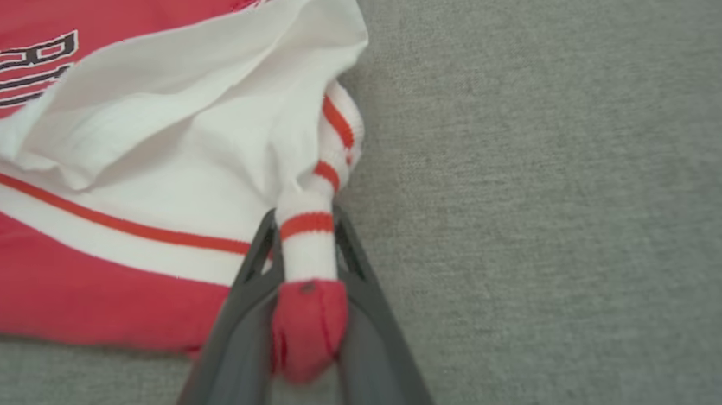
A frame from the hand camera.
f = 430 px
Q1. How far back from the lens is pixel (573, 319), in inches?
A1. 4.4 inches

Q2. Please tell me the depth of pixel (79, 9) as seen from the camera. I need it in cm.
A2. 20.6 centimeters

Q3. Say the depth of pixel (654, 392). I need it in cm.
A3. 10.2 centimeters

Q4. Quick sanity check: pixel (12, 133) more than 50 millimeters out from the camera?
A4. yep

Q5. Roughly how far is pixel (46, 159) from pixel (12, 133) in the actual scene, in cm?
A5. 1.5 centimeters

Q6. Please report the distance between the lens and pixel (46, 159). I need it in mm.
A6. 125 millimeters

